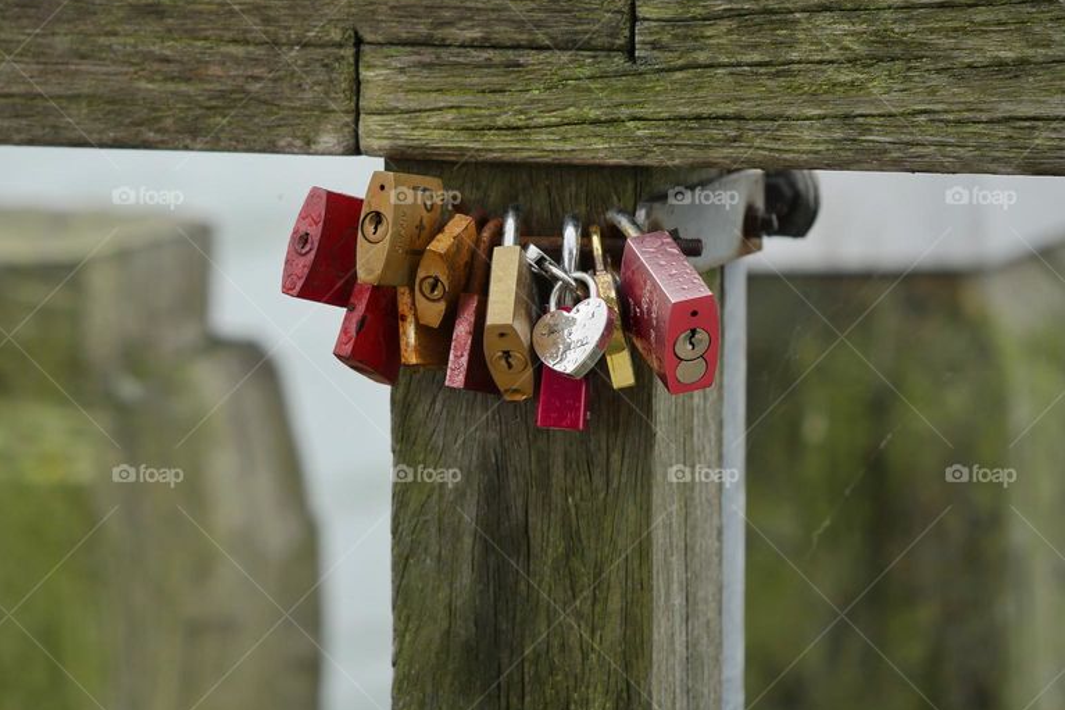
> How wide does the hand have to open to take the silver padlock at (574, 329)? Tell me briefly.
Close to 34 millimeters.
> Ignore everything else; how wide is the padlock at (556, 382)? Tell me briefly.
20 millimeters wide.
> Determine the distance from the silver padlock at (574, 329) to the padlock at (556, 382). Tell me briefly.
Best guess: 30 millimeters.
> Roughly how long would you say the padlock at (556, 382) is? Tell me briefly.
73 millimeters end to end.
